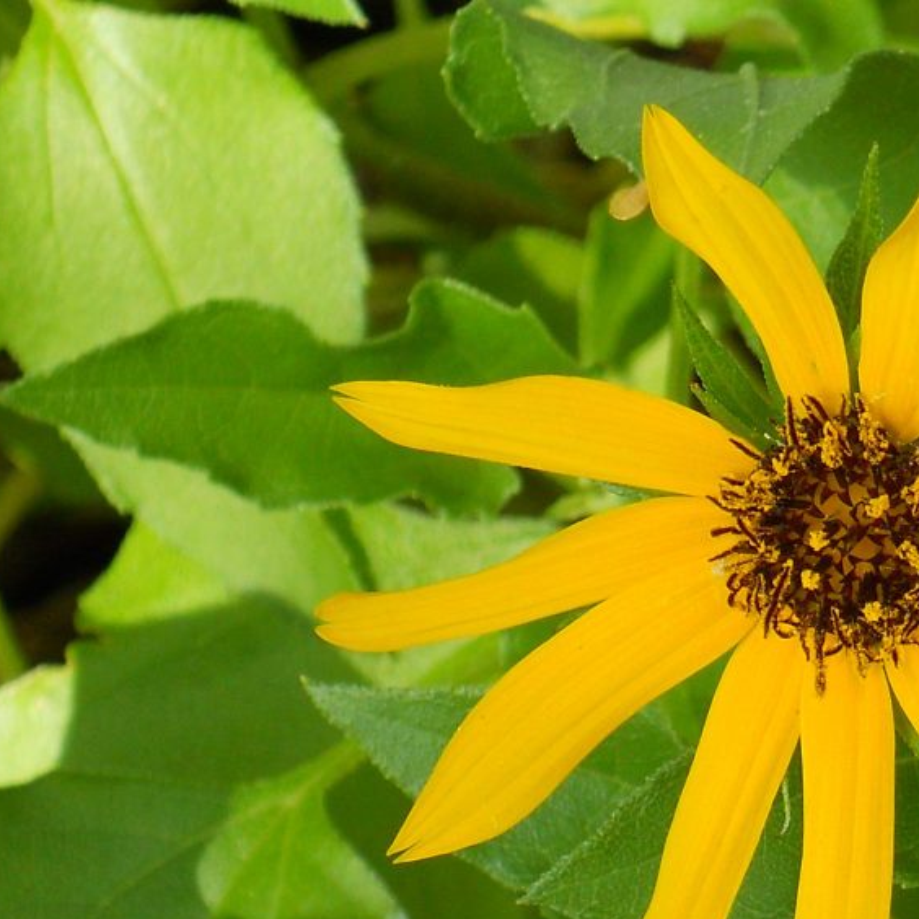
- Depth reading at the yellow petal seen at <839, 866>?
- About 0.181 m from the camera.
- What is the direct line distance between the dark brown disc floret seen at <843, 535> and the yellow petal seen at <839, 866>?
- It comes to 0.023 m.
